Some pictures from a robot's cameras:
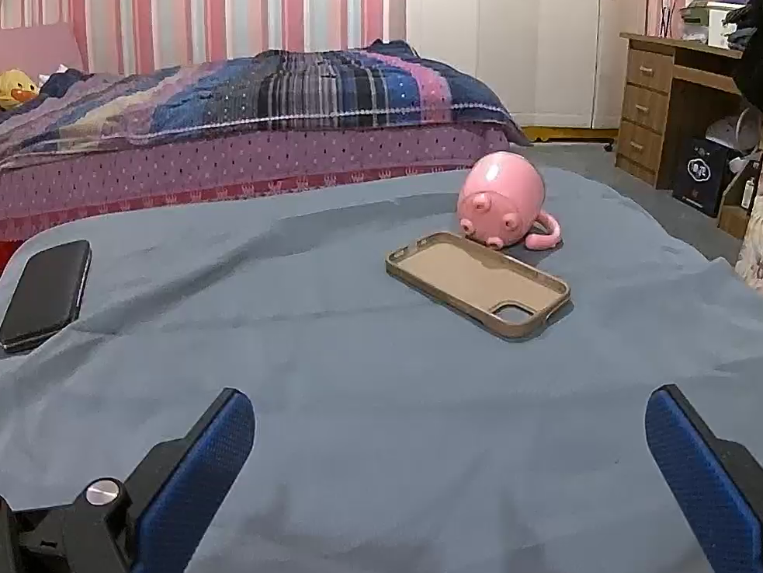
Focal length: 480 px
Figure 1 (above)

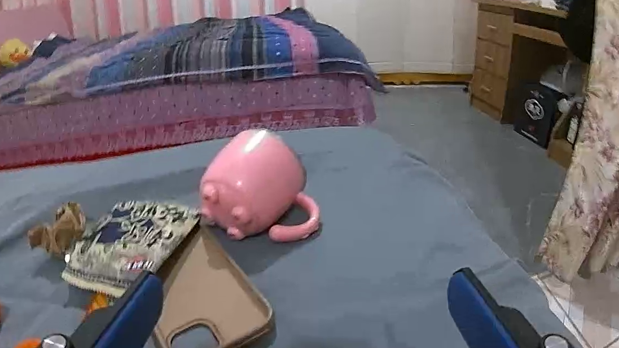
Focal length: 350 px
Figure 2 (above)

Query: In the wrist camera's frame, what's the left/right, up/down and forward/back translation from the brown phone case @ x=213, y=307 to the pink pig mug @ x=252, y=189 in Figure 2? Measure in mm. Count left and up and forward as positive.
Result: (-23, 79, 47)
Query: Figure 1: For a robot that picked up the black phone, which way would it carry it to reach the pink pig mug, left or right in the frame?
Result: right
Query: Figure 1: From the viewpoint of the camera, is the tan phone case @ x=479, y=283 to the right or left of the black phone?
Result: right
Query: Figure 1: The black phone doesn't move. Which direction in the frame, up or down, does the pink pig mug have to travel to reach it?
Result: down
